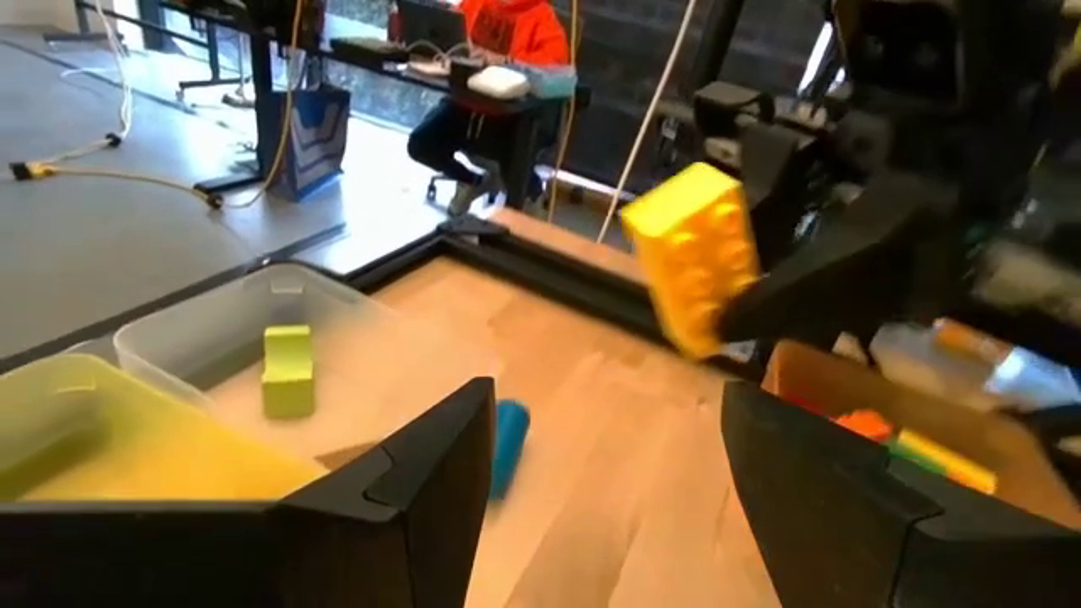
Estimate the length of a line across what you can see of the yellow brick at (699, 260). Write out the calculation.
True span ≈ 3.7 cm
Endpoints: (648, 280), (752, 241)
Span in the image = sqrt((752 - 648)^2 + (280 - 241)^2) = 111 px
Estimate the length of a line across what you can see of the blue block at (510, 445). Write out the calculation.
True span ≈ 5.7 cm
Endpoints: (507, 488), (514, 400)
Span in the image = sqrt((514 - 507)^2 + (488 - 400)^2) = 88 px
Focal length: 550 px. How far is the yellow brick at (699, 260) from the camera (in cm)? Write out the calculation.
Depth = focal length * true span / span in the image = 550 * 3.7 / 111 = 18.3 cm
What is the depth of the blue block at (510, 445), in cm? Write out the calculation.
Depth = focal length * true span / span in the image = 550 * 5.7 / 88 = 35.6 cm
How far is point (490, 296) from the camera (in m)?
0.536
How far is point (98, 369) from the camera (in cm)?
27.3
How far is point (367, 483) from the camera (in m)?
0.064
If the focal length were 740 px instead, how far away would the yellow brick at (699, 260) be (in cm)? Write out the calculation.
Depth = focal length * true span / span in the image = 740 * 3.7 / 111 = 24.7 cm
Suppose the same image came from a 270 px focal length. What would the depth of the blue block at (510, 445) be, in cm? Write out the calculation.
Depth = focal length * true span / span in the image = 270 * 5.7 / 88 = 17.5 cm
